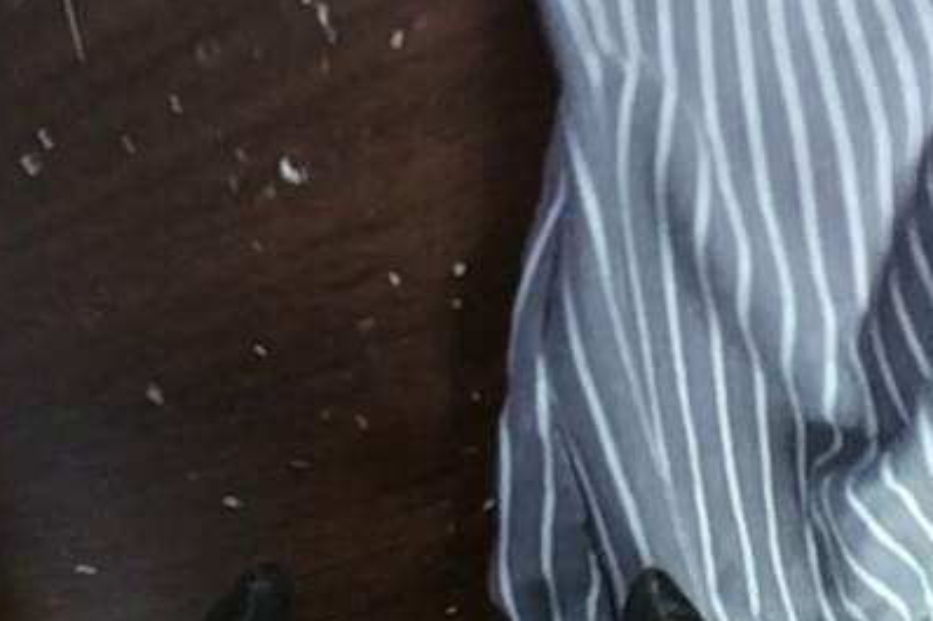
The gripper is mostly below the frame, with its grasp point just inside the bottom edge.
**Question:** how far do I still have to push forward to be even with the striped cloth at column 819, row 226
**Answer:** About 3.6 cm.

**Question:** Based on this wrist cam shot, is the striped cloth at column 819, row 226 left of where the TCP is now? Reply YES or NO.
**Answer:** NO.

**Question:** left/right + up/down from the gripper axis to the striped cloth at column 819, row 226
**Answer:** 5.4 cm right, 3.8 cm up.

